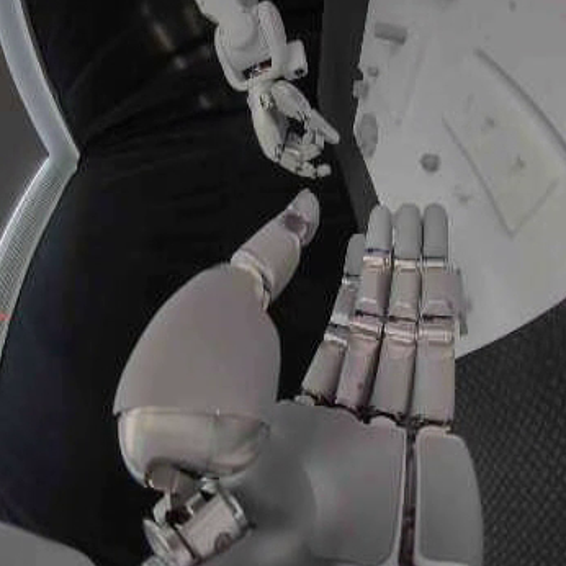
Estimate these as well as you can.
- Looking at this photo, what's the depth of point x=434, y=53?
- Approximately 145 mm.
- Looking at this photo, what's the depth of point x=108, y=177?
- Approximately 1155 mm.
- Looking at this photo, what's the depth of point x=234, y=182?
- Approximately 1026 mm.
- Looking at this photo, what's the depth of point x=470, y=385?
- Approximately 166 mm.
